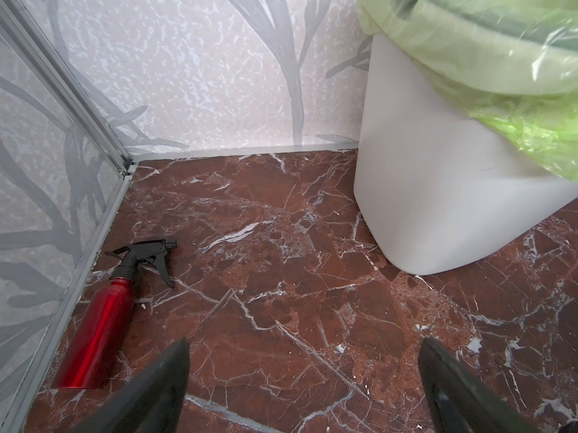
### For the red spray bottle at x=96, y=337 and the spot at pixel x=220, y=18, which is farther from the camera?
The spot at pixel x=220, y=18 sits farther back.

### The spot at pixel x=523, y=104 is how far from the camera?
That's 12.8 centimeters.

### Tell me the distance between the camera and the spot at pixel x=482, y=261.
Maybe 35.9 centimeters.

### Say whether the spot at pixel x=240, y=301 is located less than 61 centimeters from the camera that shot this.
Yes.

### Estimate depth: the spot at pixel x=487, y=219.
21.2 centimeters or so.

### From where this photo was taken, how far away is the spot at pixel x=375, y=157?
The camera is 30.3 centimeters from the spot at pixel x=375, y=157.

### At what distance from the camera does the spot at pixel x=106, y=372 appear?
Its depth is about 30.5 centimeters.

### Between the spot at pixel x=487, y=219 and the spot at pixel x=106, y=372, what's the distance?
44.6 centimeters or so.

